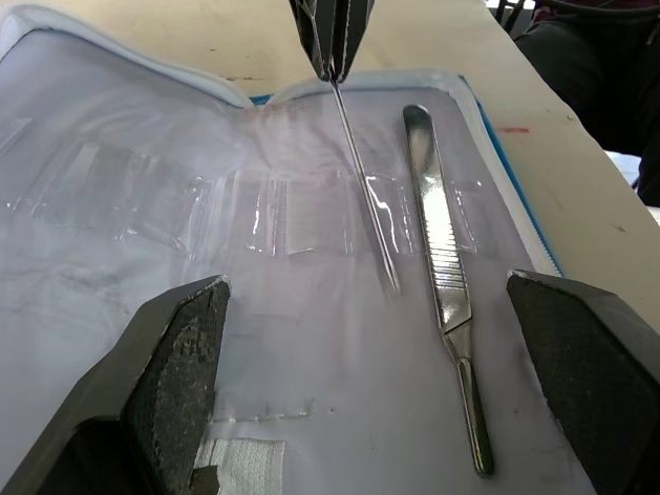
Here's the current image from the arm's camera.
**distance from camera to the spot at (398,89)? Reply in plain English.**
It's 16 cm away.

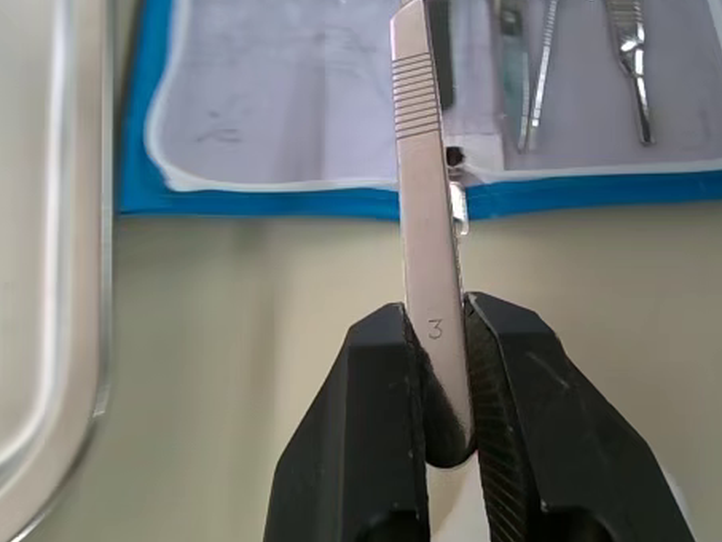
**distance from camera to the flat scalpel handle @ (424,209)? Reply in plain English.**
It's 10 cm away.

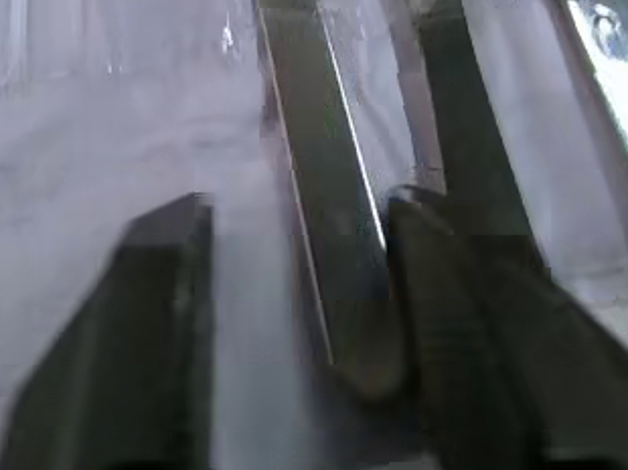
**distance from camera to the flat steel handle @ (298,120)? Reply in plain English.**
It's 11 cm away.

